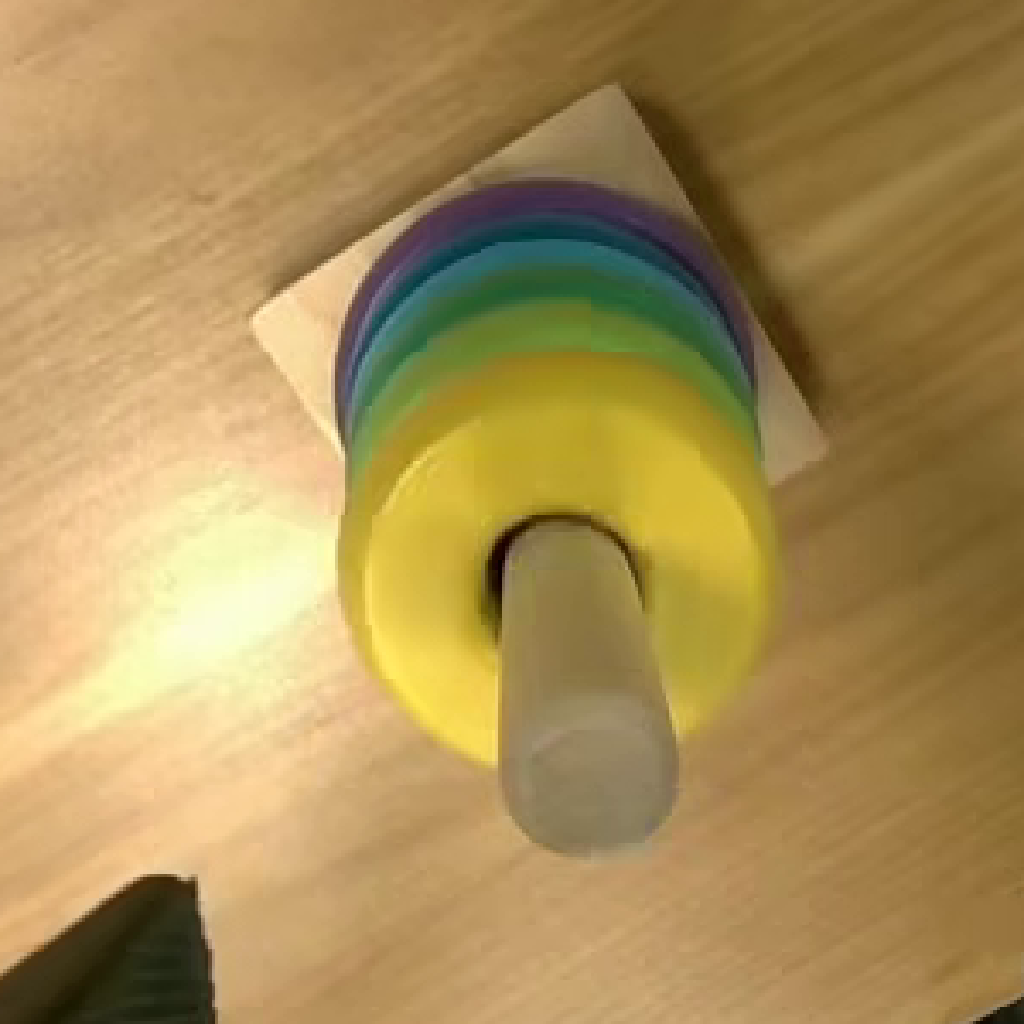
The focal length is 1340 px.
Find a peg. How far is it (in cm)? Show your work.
Location: (585, 732)
Opposite edges: (500, 687), (663, 687)
Span in pixels = 663 - 500 = 163 px
Physical span ≈ 1.5 cm
Distance from the camera = focal length * physical span / span in pixels = 1340 * 1.5 / 163 = 12.3 cm
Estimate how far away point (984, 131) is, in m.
0.27
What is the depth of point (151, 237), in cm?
26.9
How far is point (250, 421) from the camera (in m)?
0.28
